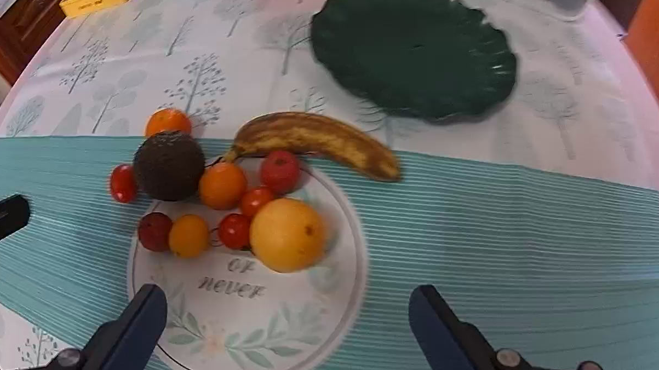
Operator: If the arm carries something sideways from the large yellow orange at (287, 234) to the dark avocado, which direction does it move across the picture, right or left?
Robot: left
Operator: After turning this image 90 degrees to the left, is the dark avocado in the top or bottom half?
Robot: bottom
Operator: Would a line sliding down from the top of the photo reach the large yellow orange at (287, 234) before the dark avocado?
Robot: no
